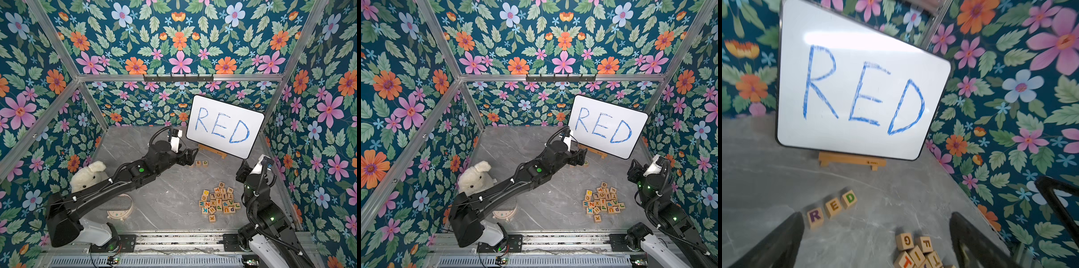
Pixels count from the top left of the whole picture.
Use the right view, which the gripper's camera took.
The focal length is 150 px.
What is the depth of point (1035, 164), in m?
0.45
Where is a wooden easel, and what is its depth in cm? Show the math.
Location: (852, 161)
Endpoints: (818, 158), (885, 165)
Apparent span = sqrt((885 - 818)**2 + (165 - 158)**2) = 67 px
Physical span ~ 19.0 cm
Depth = focal length * physical span / apparent span = 150 * 19.0 / 67 = 42.5 cm
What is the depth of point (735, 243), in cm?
27.3
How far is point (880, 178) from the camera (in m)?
0.48
